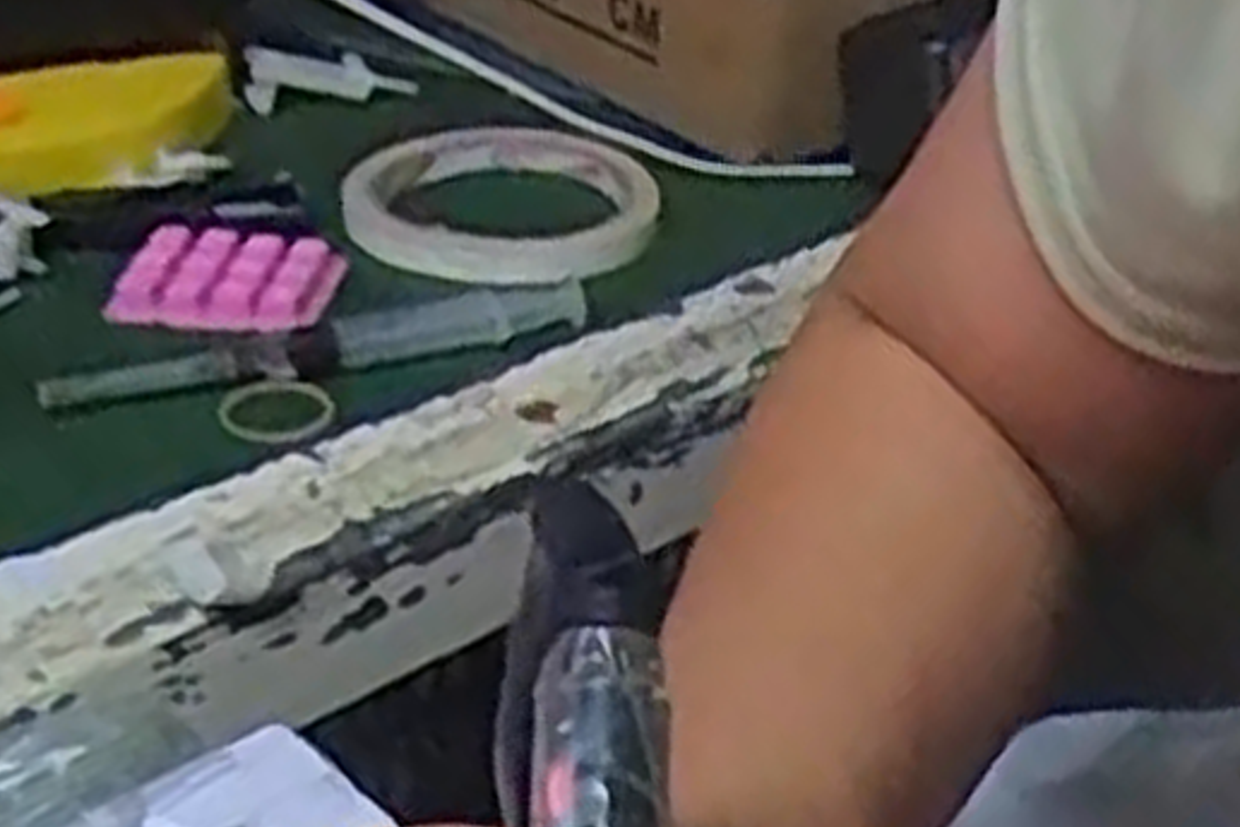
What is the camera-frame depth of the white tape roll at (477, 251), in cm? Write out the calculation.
Opposite edges: (340, 207), (660, 207)
True span parallel to the image plane: about 10.4 cm
Apparent span = 660 - 340 = 320 px
Focal length: about 1870 px
Depth = focal length * true span / apparent span = 1870 * 10.4 / 320 = 60.8 cm
